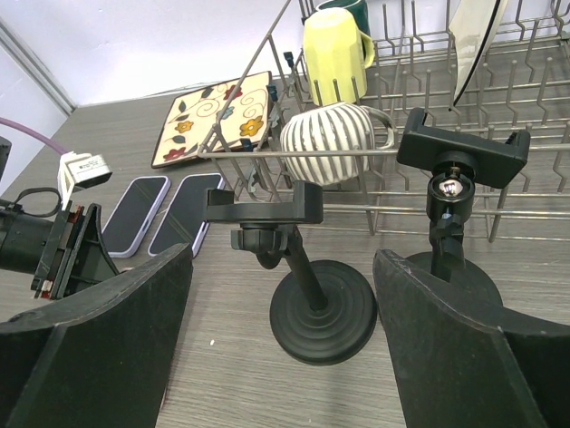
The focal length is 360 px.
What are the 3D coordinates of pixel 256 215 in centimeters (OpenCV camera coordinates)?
(-1.6, 0.1, 20.1)

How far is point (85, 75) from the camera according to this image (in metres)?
0.847

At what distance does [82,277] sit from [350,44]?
1.345 feet

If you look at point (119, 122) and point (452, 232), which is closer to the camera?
point (452, 232)

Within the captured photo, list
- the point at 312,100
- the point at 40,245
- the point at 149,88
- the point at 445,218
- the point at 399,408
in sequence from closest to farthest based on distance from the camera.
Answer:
the point at 445,218 → the point at 399,408 → the point at 40,245 → the point at 312,100 → the point at 149,88

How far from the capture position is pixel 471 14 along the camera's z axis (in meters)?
0.446

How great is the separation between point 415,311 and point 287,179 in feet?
1.331

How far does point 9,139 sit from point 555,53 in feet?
3.479

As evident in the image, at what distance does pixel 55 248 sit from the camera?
33.0 centimetres

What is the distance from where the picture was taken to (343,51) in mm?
453

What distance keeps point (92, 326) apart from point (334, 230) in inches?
14.65

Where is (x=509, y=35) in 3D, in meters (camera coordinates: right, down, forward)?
(0.357, -0.283, 0.556)

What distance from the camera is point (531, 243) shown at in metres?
0.354

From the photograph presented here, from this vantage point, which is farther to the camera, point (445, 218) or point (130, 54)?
point (130, 54)

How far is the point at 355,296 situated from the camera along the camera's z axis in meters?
0.356

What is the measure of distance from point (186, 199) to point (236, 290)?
0.594 feet

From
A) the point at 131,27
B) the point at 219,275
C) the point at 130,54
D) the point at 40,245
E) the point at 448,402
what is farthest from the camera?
the point at 130,54

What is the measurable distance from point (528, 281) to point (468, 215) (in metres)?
0.177

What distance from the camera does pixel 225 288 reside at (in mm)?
426

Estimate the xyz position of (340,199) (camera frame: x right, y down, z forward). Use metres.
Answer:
(0.070, -0.019, 0.452)

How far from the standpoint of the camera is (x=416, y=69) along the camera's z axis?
0.574 meters

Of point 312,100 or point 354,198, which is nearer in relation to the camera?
point 354,198

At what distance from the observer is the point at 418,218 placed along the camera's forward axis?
40.8 cm
